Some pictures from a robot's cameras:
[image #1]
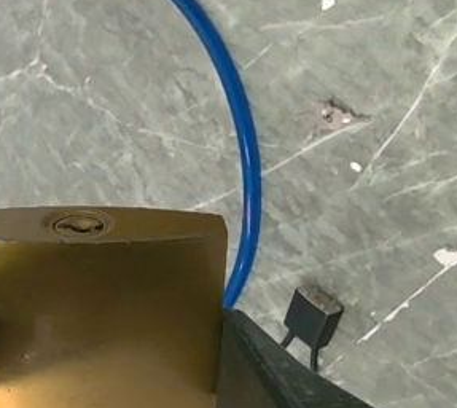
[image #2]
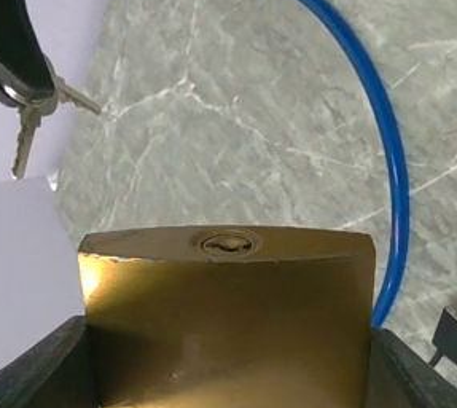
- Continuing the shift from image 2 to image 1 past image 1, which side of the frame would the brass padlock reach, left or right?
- Left
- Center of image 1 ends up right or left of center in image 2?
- Right
